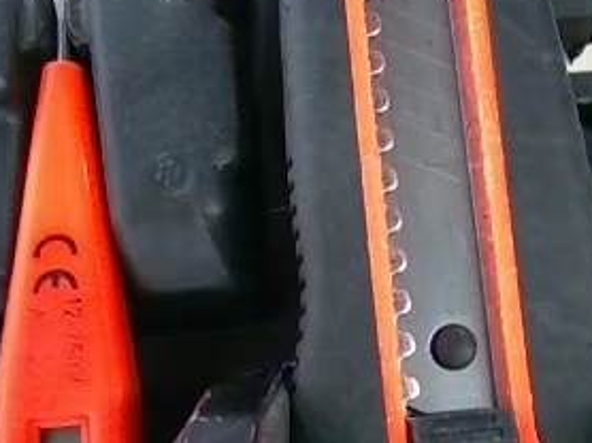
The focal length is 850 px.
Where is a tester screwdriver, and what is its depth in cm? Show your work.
Pixel: (64, 365)
Edges: (1, 356), (133, 357)
Size in the image = sqrt((133 - 1)^2 + (357 - 356)^2) = 132 px
True size: about 1.6 cm
Distance = focal length * true size / size in the image = 850 * 1.6 / 132 = 10.3 cm
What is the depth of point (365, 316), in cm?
9.8
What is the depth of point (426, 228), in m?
0.103
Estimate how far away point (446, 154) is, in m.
0.105
